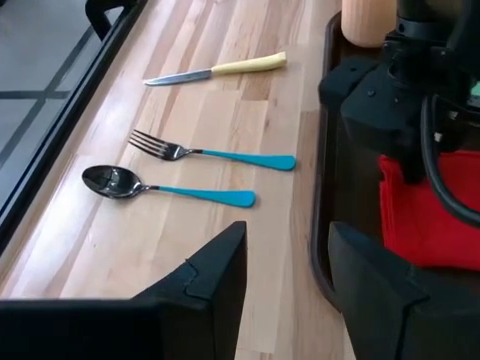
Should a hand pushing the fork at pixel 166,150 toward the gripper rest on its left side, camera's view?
yes
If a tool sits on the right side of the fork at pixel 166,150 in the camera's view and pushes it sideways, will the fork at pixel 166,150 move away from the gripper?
yes
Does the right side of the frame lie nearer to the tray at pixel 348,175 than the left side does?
yes
